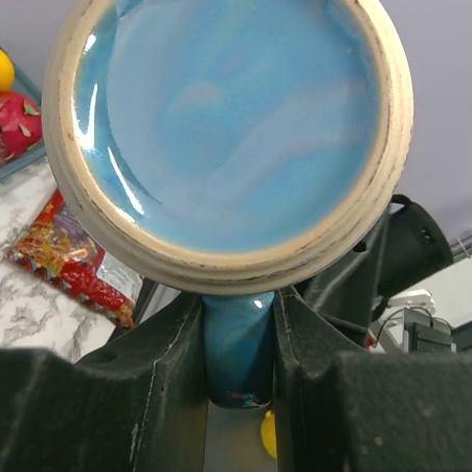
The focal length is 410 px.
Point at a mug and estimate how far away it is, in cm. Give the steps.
Position in the image: (228, 108)
Edge pixels: (60, 188), (394, 188)
Apparent size = 394 - 60 = 334 px
Real size: about 7.2 cm
Depth = focal length * real size / apparent size = 410 * 7.2 / 334 = 8.8 cm
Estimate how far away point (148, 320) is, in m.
0.095
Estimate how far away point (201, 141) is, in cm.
9.2
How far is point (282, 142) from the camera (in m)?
0.092
